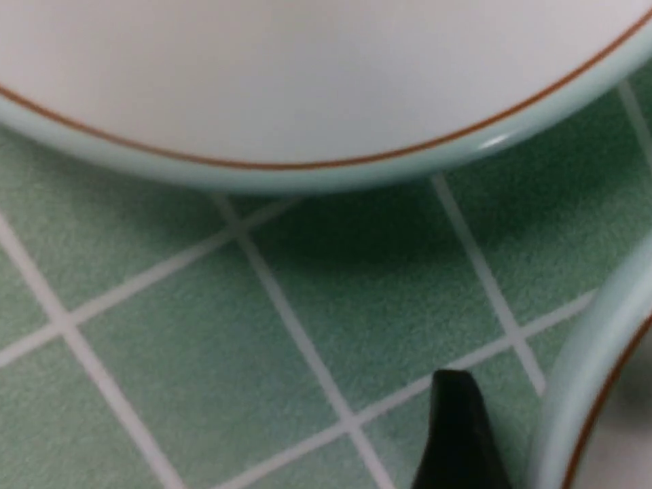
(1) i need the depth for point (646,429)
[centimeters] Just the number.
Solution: 12.7
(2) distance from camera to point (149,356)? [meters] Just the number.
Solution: 0.131
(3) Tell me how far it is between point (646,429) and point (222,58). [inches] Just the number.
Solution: 4.4
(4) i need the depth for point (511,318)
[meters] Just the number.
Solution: 0.130
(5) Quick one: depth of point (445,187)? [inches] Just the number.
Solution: 4.9
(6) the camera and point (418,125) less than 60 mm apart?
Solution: no
